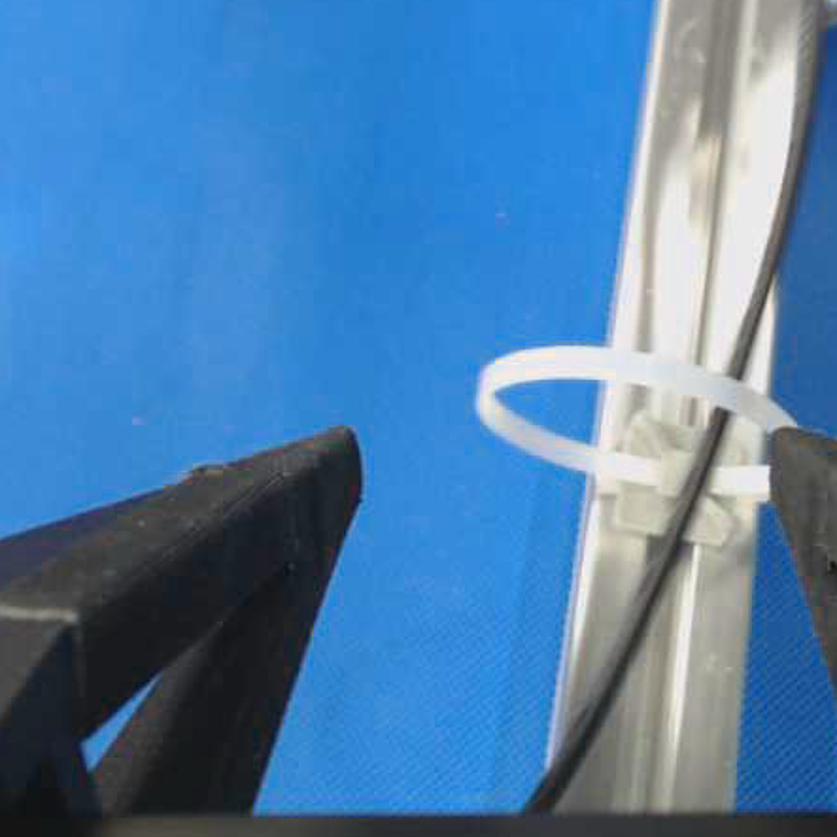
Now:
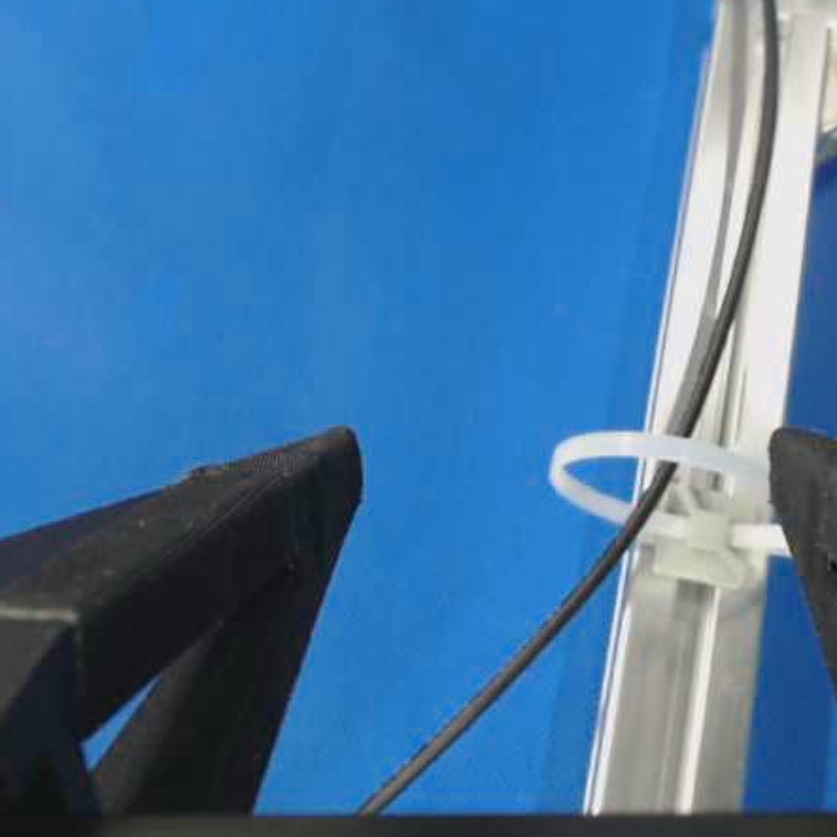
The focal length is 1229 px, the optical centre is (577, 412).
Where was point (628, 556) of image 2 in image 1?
[586, 503]
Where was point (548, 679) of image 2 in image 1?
[493, 659]
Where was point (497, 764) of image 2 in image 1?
[432, 764]
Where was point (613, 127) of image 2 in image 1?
[563, 0]
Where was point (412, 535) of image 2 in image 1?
hidden
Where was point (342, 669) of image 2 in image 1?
hidden
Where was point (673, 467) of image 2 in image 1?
[640, 393]
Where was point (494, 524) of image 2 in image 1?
[425, 473]
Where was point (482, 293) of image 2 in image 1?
[409, 197]
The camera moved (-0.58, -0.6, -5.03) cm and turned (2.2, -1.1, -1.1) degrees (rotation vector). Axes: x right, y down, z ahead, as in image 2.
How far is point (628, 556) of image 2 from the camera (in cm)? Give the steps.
Same point in image 1: (586, 503)
Lens distortion: small
With the camera's turn undone = (586, 503) rotated by (-2.2, 1.1, 1.1) degrees = (607, 551)
Shift in x = 607 - 628 = -21 px
Pixels from centre = 607 - 577 = 30 px
Depth = (focal length · move right - pixels from centre · move ahead) / shift = (1229 · (-0.58) - 30 · (-5.03)) / (-21) = (-712.82 - (-150.9)) / (-21) = -561.92 / (-21) = 26.8 cm
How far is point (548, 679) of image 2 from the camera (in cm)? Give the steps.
Same point in image 1: (493, 659)
Lens distortion: small
With the camera's turn undone = (493, 659) rotated by (-2.2, 1.1, 1.1) degrees = (511, 707)
Shift in x = 511 - 548 = -37 px
Pixels from centre = 511 - 577 = -66 px
Depth = (focal length · move right - pixels from centre · move ahead) / shift = (1229 · (-0.58) - (-66) · (-5.03)) / (-37) = (-712.82 - 331.98) / (-37) = -1044.8 / (-37) = 28.2 cm
